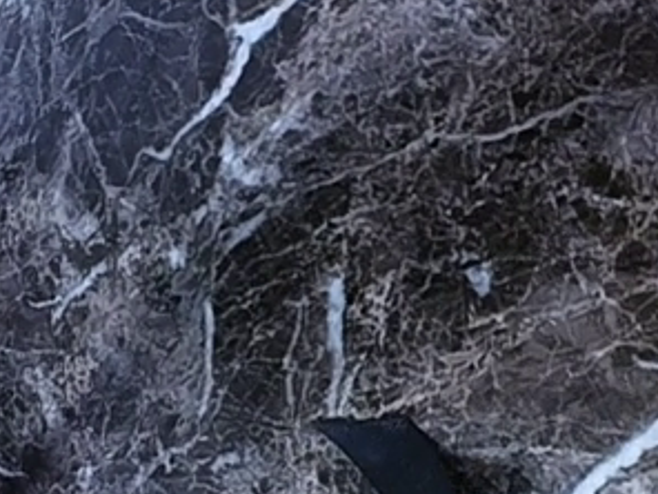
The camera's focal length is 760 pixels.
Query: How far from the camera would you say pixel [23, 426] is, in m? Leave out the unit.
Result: 0.330
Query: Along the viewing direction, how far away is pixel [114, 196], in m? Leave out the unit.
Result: 0.274
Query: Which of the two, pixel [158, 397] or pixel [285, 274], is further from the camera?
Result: pixel [158, 397]
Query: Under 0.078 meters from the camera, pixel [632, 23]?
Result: Nope.
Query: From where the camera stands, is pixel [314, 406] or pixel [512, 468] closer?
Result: pixel [512, 468]
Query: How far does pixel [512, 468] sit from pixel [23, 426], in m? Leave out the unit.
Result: 0.237
